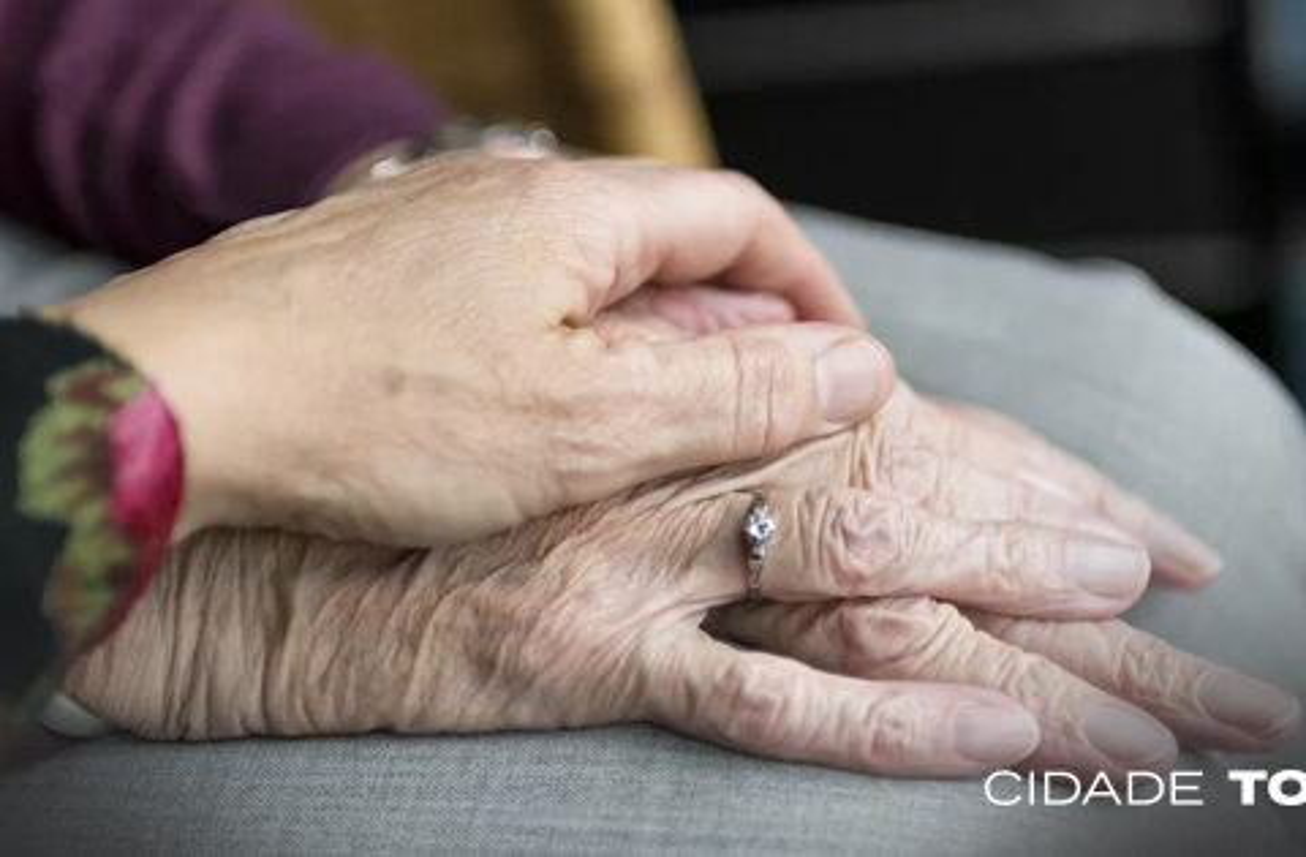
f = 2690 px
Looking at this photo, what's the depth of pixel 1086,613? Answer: Maybe 46.5 centimetres.
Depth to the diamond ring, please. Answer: Approximately 45.3 centimetres.
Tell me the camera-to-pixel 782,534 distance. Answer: 45.3 centimetres.
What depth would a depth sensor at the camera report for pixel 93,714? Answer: It's about 46.2 centimetres away.
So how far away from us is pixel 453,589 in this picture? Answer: Close to 45.7 centimetres.
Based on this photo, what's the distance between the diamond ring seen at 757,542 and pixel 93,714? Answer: Just about 11.8 centimetres.
